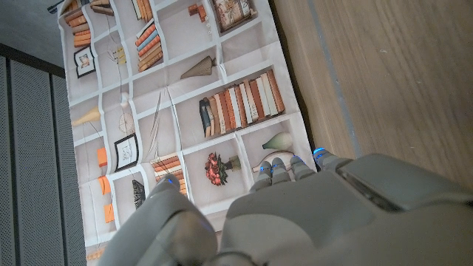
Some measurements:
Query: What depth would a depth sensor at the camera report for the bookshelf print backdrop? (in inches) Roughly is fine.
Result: 22 inches
